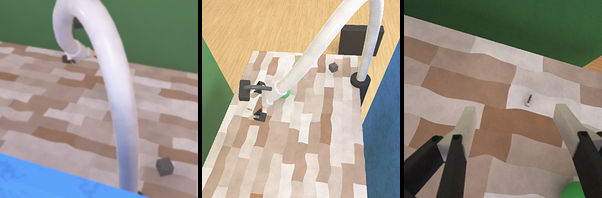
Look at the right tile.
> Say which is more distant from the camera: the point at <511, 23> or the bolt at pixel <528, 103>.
That's the point at <511, 23>.
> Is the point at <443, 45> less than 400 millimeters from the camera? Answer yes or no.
Yes
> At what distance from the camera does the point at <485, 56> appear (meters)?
Around 0.241 meters.
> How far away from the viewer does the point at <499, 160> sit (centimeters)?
I'd estimate 20.4 centimeters.
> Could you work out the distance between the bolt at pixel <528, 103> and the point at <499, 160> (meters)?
It comes to 0.100 meters.
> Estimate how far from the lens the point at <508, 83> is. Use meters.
The depth is 0.237 meters.
